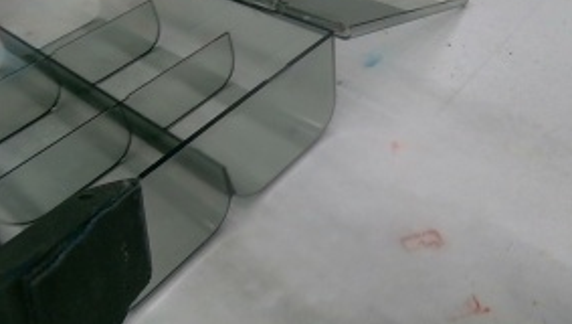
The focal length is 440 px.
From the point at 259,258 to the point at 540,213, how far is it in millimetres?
100

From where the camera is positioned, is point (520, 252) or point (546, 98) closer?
point (520, 252)

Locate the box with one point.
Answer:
(102, 90)

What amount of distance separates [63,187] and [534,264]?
0.18 m

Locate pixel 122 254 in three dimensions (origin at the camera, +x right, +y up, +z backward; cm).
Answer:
(-2.8, -1.6, -7.8)

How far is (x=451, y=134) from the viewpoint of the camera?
0.18m

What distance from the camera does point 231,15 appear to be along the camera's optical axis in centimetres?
19.1

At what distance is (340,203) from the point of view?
0.532ft

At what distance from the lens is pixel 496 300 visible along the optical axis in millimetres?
129

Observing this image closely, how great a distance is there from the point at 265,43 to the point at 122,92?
8.6 cm

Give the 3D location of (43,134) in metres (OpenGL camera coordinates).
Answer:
(-0.110, 0.012, -0.212)

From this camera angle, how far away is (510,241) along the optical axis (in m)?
0.14

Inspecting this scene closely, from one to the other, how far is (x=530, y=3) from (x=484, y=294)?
0.19 metres

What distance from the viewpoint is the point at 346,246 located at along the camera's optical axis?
0.491ft

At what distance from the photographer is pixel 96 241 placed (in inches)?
2.82

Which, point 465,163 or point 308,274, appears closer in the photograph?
point 308,274

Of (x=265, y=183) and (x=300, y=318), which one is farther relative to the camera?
(x=265, y=183)

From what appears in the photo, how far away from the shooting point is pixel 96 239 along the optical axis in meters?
0.07
